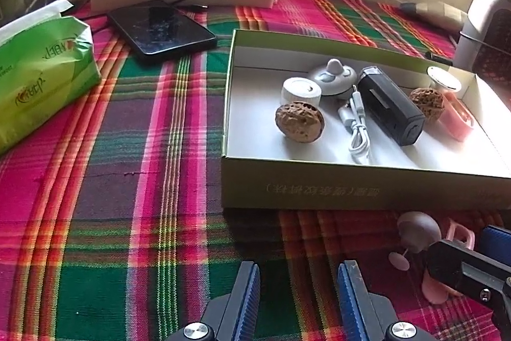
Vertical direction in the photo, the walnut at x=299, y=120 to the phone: up.
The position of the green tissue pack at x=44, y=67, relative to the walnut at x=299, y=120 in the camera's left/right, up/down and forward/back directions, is 17.7 cm left, 4.5 cm up and 2.5 cm back.
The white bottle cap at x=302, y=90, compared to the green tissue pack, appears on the right side in the image.
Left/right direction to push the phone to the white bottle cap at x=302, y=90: right.
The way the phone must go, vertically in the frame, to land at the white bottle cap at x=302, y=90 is down.
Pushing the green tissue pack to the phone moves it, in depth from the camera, farther
